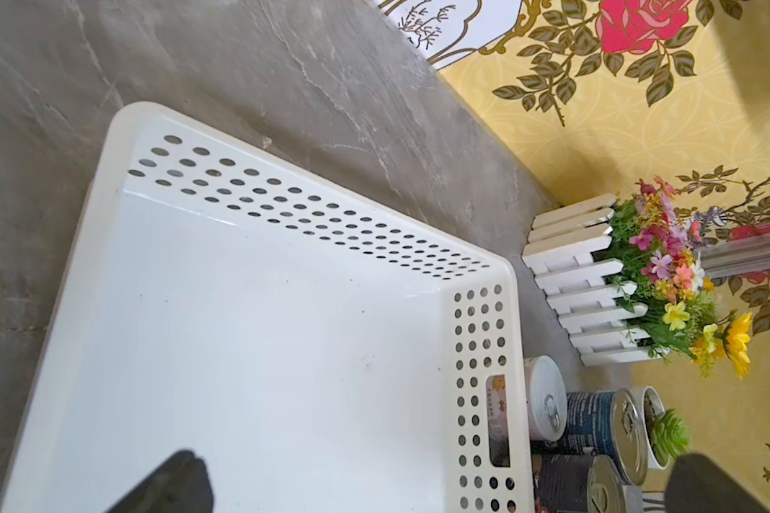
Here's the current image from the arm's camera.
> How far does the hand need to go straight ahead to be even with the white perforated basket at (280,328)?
8.0 in
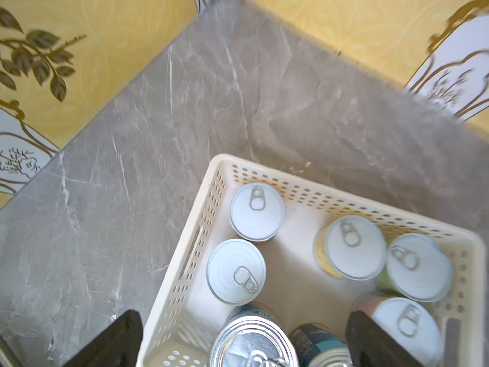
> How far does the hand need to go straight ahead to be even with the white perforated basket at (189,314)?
5.8 in
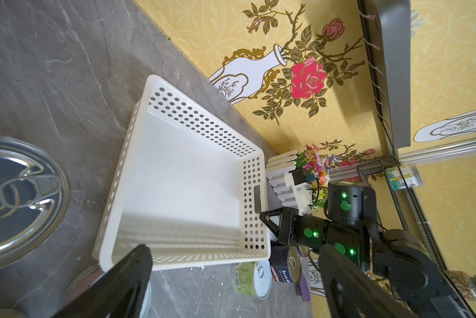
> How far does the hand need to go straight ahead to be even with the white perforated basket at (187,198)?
8.8 in
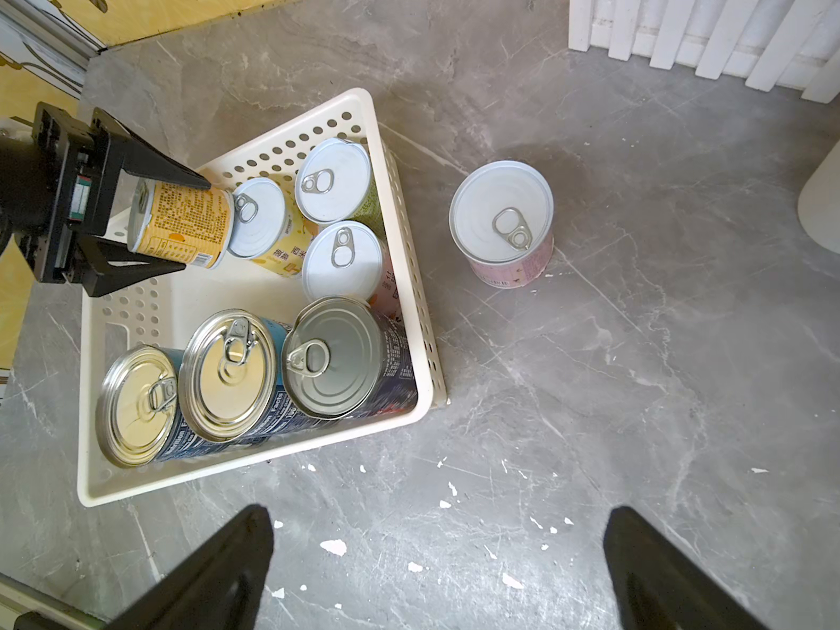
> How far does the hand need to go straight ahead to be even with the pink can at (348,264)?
8.6 in
